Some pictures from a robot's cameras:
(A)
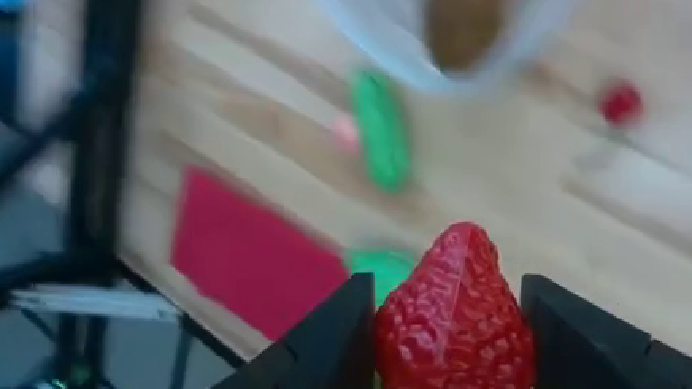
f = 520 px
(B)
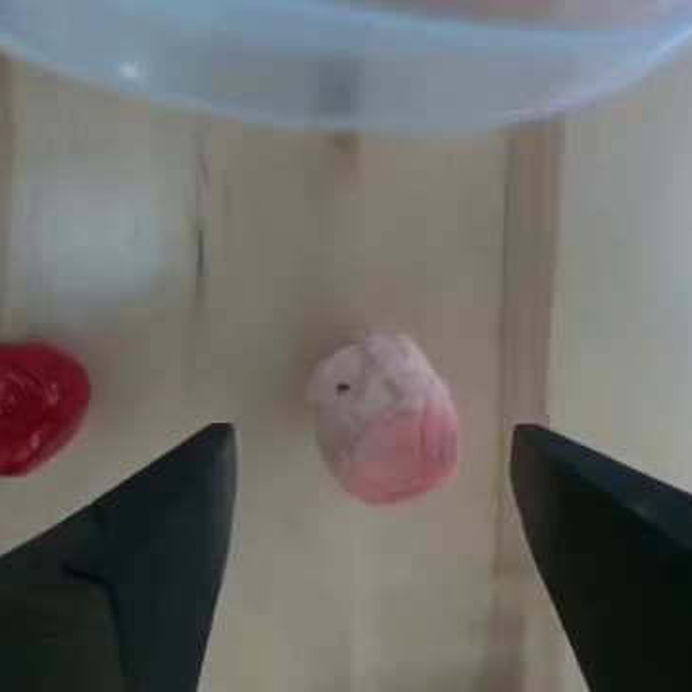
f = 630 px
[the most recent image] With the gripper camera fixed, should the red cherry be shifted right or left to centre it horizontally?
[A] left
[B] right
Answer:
[B] right
